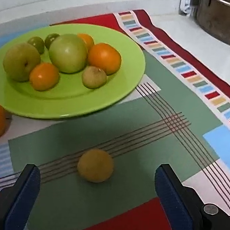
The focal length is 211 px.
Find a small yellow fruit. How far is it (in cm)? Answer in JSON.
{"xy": [95, 166], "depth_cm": 15.9}
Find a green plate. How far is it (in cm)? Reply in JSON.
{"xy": [129, 66], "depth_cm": 26.4}
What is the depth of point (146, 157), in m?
0.189
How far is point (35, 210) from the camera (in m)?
0.152
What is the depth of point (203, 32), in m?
0.398
